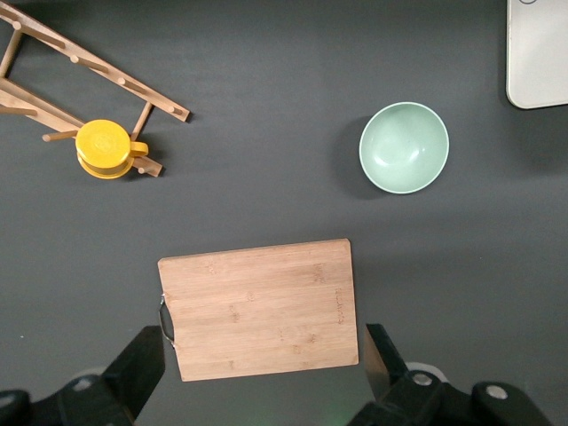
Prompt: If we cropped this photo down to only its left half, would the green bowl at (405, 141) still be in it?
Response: no

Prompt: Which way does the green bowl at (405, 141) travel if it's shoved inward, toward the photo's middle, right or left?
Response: left

